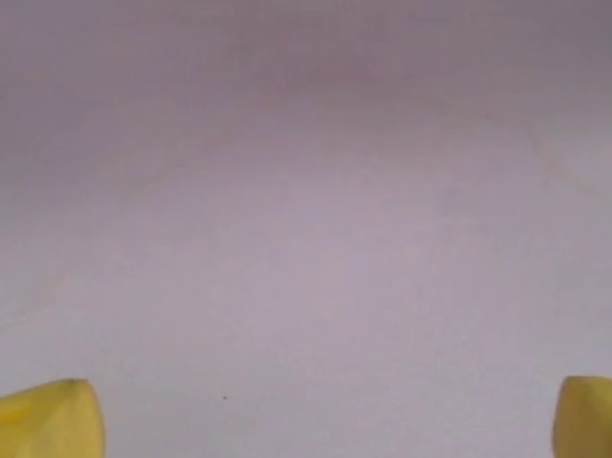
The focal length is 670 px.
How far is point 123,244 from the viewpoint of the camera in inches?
7.15

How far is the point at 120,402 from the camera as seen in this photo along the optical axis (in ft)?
0.572

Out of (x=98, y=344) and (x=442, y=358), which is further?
(x=442, y=358)

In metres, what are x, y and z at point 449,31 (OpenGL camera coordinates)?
(0.049, 0.067, -0.222)

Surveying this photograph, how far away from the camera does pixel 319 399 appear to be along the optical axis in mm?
187

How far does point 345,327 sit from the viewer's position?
0.193m

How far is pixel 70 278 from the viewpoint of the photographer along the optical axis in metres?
0.176

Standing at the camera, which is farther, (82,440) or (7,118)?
(7,118)

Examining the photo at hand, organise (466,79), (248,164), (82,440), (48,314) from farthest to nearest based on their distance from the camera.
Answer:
(466,79), (248,164), (48,314), (82,440)

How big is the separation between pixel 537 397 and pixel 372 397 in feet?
0.172

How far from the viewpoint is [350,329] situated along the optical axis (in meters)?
0.193

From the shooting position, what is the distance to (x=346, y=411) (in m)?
0.189

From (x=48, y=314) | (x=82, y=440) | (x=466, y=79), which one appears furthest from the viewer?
(x=466, y=79)

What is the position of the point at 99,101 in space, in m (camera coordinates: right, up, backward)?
(-0.058, 0.036, -0.187)

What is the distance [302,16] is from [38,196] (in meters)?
0.096

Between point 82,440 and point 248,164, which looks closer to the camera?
point 82,440

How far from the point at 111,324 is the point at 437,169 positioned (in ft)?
0.350

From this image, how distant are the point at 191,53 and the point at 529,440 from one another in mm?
151

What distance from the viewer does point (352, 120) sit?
8.11 inches

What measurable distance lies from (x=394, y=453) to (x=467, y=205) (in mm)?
77

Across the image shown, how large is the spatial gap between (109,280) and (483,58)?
0.140 meters

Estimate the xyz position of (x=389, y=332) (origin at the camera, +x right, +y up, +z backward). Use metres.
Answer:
(0.024, -0.030, -0.196)

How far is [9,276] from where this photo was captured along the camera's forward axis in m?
0.173
